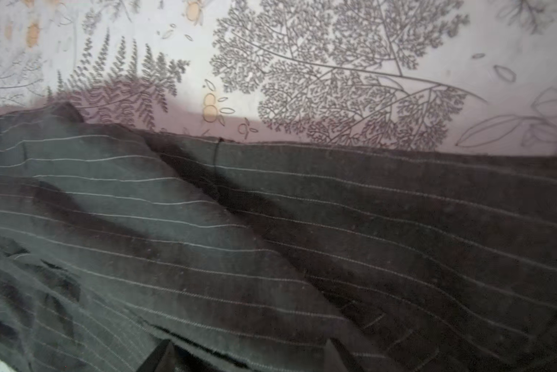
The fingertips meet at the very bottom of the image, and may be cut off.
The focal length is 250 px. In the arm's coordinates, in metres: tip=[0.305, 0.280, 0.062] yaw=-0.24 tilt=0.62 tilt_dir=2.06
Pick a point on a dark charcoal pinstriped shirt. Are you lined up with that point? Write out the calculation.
Dark charcoal pinstriped shirt: pixel (113, 238)
Going straight down, the gripper lands at: (259, 339)
Offset right in the image ≈ -0.090 m
Offset up in the image ≈ 0.037 m
Image right, in the arm's axes = (cos(yaw), sin(yaw)) = (cos(-0.24), sin(-0.24)) = (0.971, -0.238)
Image up, in the arm's axes = (-sin(yaw), cos(yaw)) = (0.238, 0.971)
Move = offset right · image right + offset up · image up = -0.090 · (0.971, -0.238) + 0.037 · (0.238, 0.971) = (-0.079, 0.057) m
Target = tip + move = (0.305, 0.280) + (-0.079, 0.057) = (0.226, 0.337) m
Distance to move = √((-0.079)² + 0.057²) = 0.097 m
Lined up (within 0.02 m)? 0.097 ≥ 0.02, so no
